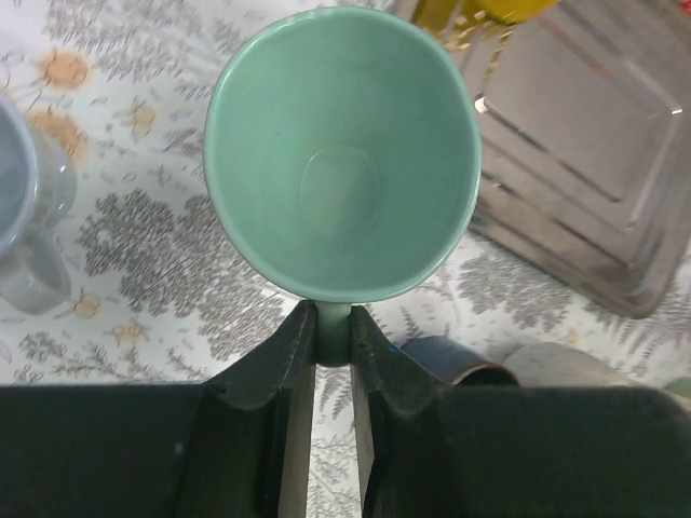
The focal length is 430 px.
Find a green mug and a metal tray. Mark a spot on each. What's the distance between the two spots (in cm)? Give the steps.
Green mug: at (341, 135), depth ≈ 17.3 cm
Metal tray: at (584, 103), depth ≈ 35.0 cm
Gap across the image ≈ 22.1 cm
Depth gap = 35.0 − 17.3 = 17.7 cm
Distance = √(gap across the image² + depth gap²) = √(22.1² + 17.7²) = 28.3 cm
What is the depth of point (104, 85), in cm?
24.1
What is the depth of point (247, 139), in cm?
14.3
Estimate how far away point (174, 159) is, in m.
0.258
